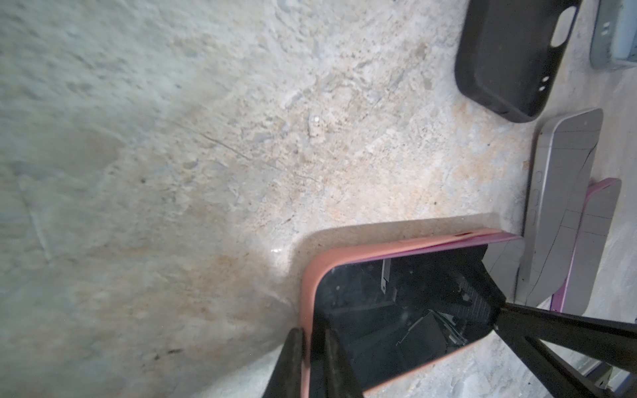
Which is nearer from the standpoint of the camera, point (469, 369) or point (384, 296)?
point (384, 296)

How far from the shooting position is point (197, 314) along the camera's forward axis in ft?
0.266

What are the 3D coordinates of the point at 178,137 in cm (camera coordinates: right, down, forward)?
(-4.0, -2.2, 6.9)

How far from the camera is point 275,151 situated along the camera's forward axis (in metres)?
0.082

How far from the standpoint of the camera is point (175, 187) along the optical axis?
7.1cm

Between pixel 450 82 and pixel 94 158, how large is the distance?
0.481 ft

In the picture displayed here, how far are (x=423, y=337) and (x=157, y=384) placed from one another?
0.125m

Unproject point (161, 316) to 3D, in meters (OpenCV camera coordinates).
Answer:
(-0.050, 0.033, 0.076)

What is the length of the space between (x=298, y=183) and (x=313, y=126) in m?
0.022

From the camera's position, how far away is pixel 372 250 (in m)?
0.098

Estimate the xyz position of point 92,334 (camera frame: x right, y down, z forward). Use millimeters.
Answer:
(-67, 35, 69)

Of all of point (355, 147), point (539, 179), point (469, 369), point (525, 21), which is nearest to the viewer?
point (355, 147)

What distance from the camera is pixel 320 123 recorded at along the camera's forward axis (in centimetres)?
8.7

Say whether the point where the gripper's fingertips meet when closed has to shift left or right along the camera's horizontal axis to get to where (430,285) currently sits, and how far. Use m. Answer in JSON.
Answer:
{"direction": "right", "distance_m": 0.064}

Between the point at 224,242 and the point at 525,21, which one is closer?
the point at 224,242

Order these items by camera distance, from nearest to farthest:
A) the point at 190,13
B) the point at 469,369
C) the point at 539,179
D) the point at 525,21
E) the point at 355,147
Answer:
the point at 190,13
the point at 355,147
the point at 525,21
the point at 539,179
the point at 469,369

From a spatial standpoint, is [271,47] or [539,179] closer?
[271,47]

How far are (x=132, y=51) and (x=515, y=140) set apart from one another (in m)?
0.200

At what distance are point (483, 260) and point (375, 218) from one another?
0.075 m

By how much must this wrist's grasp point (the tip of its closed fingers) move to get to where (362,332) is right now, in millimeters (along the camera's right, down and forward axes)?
(26, 0, 7)

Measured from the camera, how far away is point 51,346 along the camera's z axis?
0.214ft

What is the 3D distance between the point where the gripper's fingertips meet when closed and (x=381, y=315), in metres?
0.037

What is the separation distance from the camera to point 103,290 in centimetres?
6.8

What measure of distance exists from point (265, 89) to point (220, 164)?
2.9 cm

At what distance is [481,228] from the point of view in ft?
0.479

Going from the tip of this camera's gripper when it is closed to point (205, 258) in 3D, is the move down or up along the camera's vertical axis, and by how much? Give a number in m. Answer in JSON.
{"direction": "up", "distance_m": 0.036}

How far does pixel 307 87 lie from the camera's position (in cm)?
8.2
